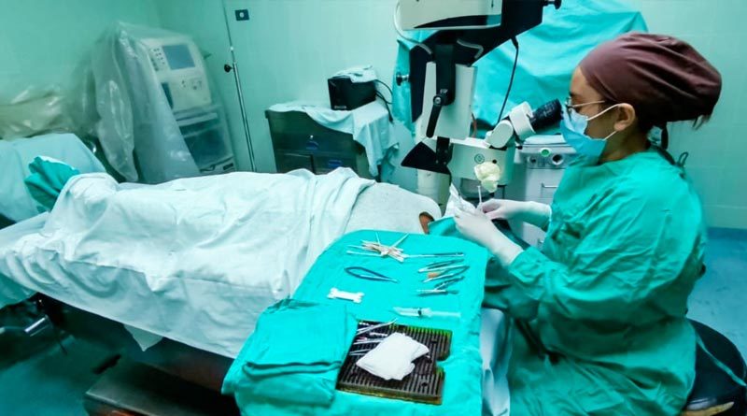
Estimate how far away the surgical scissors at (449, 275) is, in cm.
91.1
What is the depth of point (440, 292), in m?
0.851
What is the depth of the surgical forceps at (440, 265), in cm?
94.3
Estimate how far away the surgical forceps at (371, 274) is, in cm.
92.4
